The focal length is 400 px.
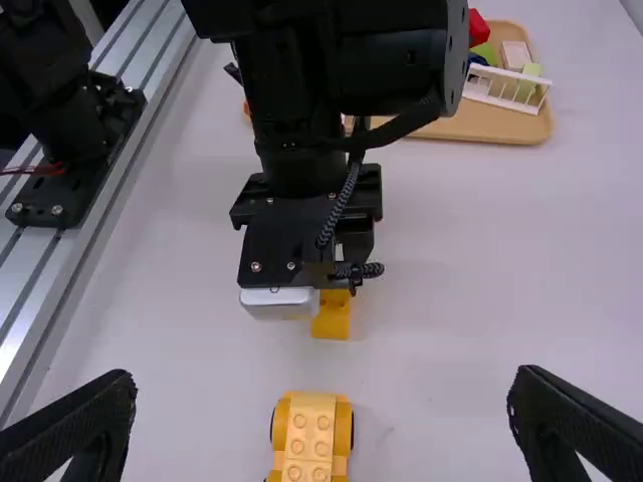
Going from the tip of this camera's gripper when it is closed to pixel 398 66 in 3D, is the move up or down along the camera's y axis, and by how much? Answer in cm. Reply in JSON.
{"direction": "up", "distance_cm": 11.7}

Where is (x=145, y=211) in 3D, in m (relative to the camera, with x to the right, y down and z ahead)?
(-0.191, -0.037, 0.423)

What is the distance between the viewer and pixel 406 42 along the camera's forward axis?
0.173 metres

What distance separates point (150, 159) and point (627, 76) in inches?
24.91

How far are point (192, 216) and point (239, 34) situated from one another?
0.861 ft

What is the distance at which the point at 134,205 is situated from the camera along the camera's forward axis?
16.85 inches

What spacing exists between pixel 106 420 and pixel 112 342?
29.8 cm

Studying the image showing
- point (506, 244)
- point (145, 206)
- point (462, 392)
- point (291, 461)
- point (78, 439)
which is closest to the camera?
point (78, 439)

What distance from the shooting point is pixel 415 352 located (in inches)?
12.99

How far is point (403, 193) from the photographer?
427 millimetres

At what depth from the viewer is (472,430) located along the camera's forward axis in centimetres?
29.5

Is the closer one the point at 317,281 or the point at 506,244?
the point at 317,281

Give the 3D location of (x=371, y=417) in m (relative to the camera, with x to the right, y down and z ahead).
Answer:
(0.037, 0.133, 0.303)

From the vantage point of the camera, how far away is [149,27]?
575mm

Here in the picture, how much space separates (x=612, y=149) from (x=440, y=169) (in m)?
0.207

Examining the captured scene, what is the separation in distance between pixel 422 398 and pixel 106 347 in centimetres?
27.0

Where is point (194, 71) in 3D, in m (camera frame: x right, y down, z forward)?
(-0.185, -0.250, 0.563)

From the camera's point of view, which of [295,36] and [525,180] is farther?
[525,180]

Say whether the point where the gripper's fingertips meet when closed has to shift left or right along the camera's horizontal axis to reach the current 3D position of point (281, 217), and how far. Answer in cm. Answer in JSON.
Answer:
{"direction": "left", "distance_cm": 2.5}

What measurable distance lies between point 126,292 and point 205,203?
12.2cm

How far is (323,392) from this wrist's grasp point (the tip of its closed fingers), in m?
0.235

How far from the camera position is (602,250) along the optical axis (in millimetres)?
379

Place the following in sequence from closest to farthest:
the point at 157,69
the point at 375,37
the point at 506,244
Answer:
the point at 375,37
the point at 506,244
the point at 157,69

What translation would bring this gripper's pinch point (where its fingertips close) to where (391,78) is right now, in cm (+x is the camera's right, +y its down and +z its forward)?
(3.1, -11.3, 8.8)

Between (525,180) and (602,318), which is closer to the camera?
(602,318)

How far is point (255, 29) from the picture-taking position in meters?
0.182

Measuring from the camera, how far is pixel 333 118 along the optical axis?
231 mm
